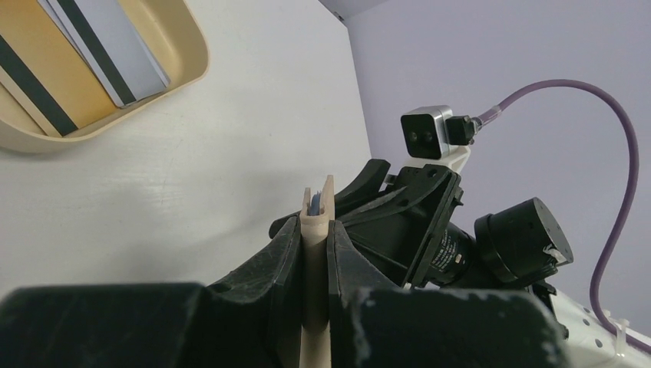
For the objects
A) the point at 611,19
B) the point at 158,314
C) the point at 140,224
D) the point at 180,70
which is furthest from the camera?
the point at 611,19

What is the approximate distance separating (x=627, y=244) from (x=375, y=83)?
2.056ft

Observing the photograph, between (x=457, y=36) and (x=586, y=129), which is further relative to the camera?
(x=457, y=36)

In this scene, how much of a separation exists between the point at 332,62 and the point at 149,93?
481 millimetres

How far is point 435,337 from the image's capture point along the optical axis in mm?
31

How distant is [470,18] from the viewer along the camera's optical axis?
725 millimetres

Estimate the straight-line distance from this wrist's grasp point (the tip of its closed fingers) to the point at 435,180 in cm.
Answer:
12.8

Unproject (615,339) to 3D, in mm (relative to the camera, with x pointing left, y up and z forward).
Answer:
(-277, -147, 321)

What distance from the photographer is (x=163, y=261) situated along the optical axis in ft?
0.93

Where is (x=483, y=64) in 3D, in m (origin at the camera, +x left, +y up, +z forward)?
(-0.333, 0.268, 0.719)

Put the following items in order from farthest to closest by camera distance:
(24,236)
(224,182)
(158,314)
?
(224,182)
(24,236)
(158,314)

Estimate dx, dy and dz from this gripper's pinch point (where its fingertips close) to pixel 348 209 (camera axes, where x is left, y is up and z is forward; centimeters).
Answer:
(-1.9, -0.1, 11.9)

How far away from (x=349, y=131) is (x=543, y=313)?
2.302ft

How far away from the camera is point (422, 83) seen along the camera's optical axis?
77.8 centimetres

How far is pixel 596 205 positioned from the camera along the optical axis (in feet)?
2.12

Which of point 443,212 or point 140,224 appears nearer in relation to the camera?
point 443,212

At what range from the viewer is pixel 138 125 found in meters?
0.29

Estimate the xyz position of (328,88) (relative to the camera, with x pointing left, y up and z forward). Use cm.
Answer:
(0.4, 19.8, 66.1)

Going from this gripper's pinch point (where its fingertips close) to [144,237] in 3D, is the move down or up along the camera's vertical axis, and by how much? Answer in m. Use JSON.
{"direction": "down", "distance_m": 0.024}

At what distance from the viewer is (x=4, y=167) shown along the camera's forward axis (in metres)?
0.20

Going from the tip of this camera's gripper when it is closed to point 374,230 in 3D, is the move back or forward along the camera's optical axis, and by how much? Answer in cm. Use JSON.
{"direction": "forward", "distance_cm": 8.7}

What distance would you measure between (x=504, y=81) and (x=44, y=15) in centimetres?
74.9

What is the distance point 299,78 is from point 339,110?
146 mm

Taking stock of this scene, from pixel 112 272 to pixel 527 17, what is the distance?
0.82 m

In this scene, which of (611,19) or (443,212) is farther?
(611,19)

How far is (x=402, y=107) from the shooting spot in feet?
2.63

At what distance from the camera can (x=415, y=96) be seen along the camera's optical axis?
78.6 cm
